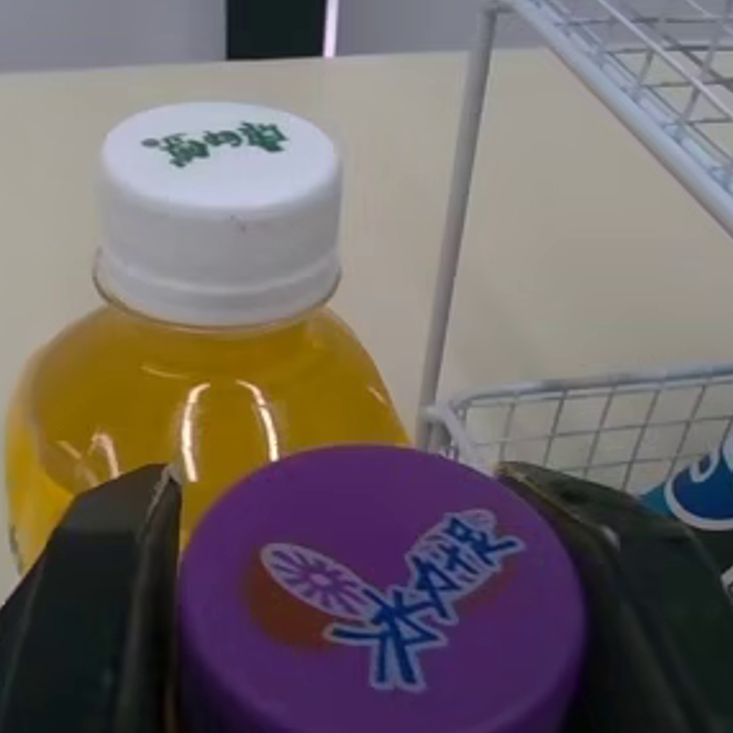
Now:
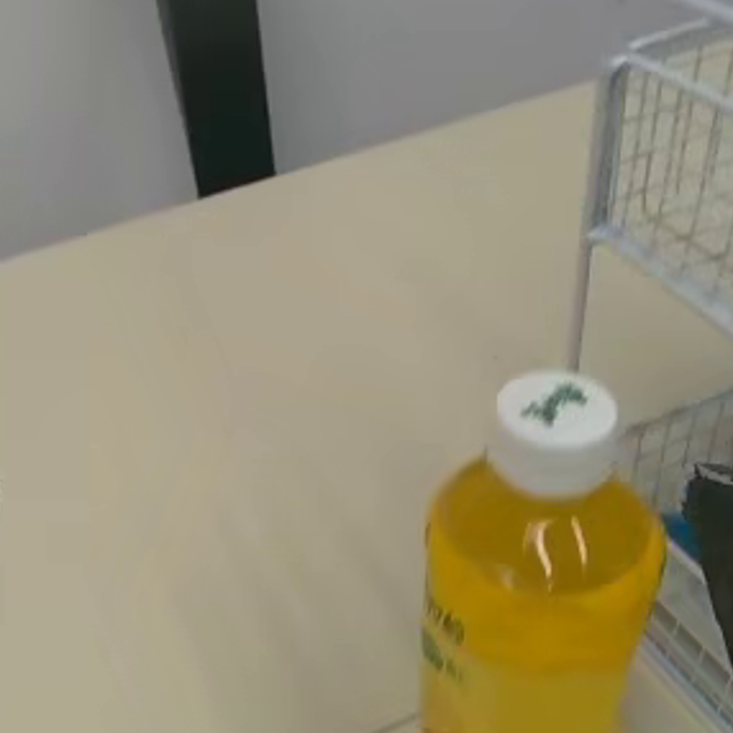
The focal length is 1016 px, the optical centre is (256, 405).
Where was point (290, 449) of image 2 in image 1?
hidden
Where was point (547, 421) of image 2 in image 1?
[178, 162]
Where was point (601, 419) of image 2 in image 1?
[282, 183]
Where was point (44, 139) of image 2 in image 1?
out of view
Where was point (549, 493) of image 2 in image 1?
[151, 311]
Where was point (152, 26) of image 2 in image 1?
out of view
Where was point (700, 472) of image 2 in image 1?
on the gripper
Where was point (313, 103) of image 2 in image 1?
[389, 4]
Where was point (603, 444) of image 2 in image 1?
[265, 230]
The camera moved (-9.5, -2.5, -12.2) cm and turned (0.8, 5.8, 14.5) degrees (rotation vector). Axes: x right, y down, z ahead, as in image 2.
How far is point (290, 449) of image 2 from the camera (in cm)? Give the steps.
In image 1: hidden, so can't triangulate
Estimated depth ≈ 46.8 cm
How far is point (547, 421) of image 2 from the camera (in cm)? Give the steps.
In image 1: (178, 162)
Lens distortion: small
Corrected for the turn = (178, 162) rotated by (-0.8, -5.8, -14.5) degrees = (17, 214)
Disparity in x = 17 - 547 = -530 px
Pixels from centre = 17 - 256 = -239 px
Depth = (focal length · move right - pixels from centre · move ahead) / disparity = (1016 · (-9.5) - (-239) · (-12.2)) / (-530) = (-9652 - 2915.8) / (-530) = -12567.8 / (-530) = 23.7 cm
